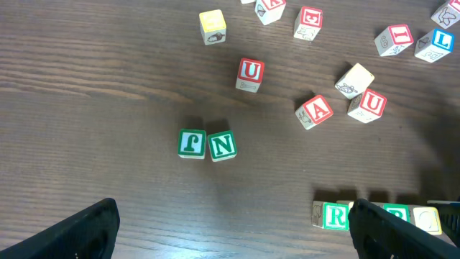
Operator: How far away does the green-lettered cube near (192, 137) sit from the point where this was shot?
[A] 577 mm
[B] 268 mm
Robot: B
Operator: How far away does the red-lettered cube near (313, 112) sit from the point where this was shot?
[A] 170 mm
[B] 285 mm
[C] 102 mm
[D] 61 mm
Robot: B
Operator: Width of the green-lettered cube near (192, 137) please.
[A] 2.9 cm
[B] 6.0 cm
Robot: A
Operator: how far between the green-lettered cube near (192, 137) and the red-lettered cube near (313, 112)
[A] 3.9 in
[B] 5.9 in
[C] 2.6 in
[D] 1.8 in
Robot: B
